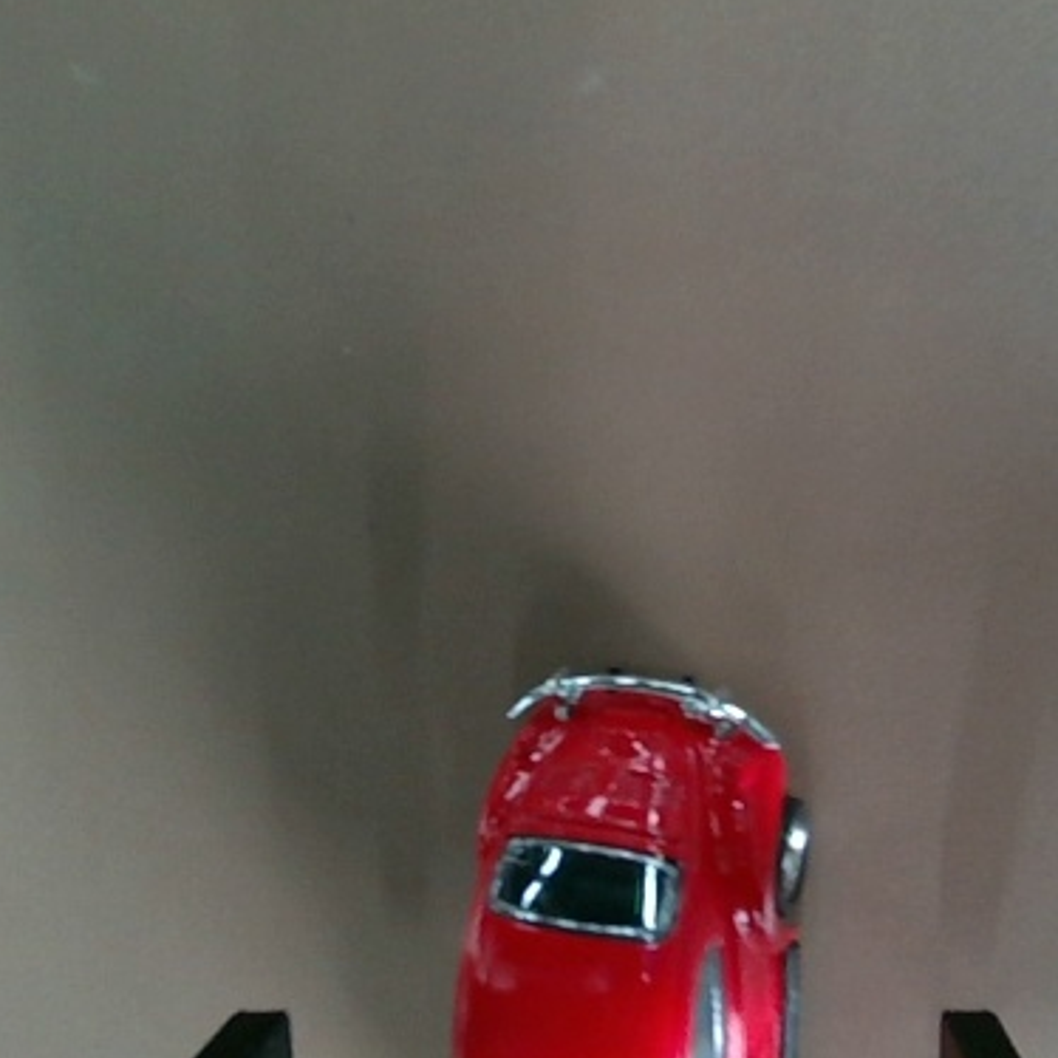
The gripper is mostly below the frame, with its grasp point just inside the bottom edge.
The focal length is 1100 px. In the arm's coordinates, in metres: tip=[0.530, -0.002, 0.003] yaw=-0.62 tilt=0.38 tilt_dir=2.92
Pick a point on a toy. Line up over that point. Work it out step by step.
Toy: pixel (623, 1016)
Where the gripper would land: (619, 1032)
Error right in the picture ≈ 0.012 m
Error up in the picture ≈ 0.021 m
Picture right, in the arm's axes = (cos(yaw), sin(yaw)) = (cos(-0.62), sin(-0.62)) = (0.814, -0.581)
Picture up, in the arm's axes = (-sin(yaw), cos(yaw)) = (0.581, 0.814)
Move = error right × picture right + error up × picture up = 0.012 × (0.814, -0.581) + 0.021 × (0.581, 0.814) = (0.022, 0.010) m
Goal = tip + move = (0.530, -0.002) + (0.022, 0.010) = (0.552, 0.008) m
Distance to move = √(0.022² + 0.010²) = 0.024 m
Lined up already (within 0.02 m)? 0.024 ≥ 0.02, so no
